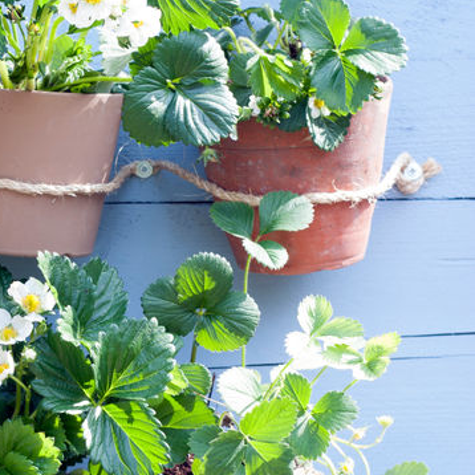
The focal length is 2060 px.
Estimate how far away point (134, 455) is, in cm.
131.1
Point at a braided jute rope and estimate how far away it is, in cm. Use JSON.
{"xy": [137, 167], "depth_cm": 148.3}
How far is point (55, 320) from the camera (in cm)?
135.5
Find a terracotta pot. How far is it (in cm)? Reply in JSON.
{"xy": [308, 177], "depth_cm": 141.9}
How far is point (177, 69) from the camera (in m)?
1.360
